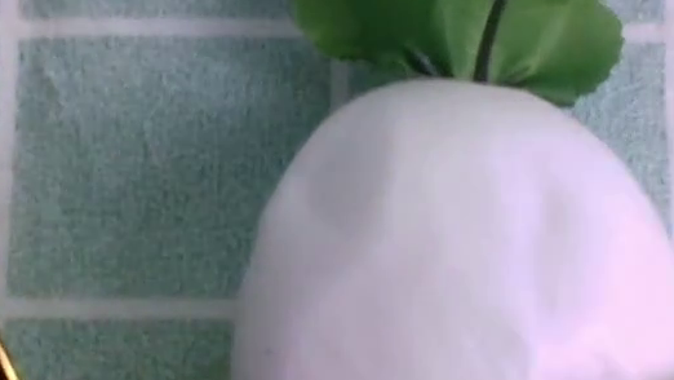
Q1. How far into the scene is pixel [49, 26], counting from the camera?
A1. Approximately 16.9 centimeters.

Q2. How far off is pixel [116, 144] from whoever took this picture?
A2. Depth: 16.8 centimeters.

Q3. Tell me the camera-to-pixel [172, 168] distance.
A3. Roughly 16.7 centimeters.

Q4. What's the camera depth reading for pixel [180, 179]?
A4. 16.6 centimeters.

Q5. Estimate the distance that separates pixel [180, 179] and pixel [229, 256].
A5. It comes to 1.3 centimeters.

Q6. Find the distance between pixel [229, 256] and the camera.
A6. It's 16.4 centimeters away.

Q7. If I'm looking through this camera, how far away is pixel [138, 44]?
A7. I'd estimate 16.7 centimeters.

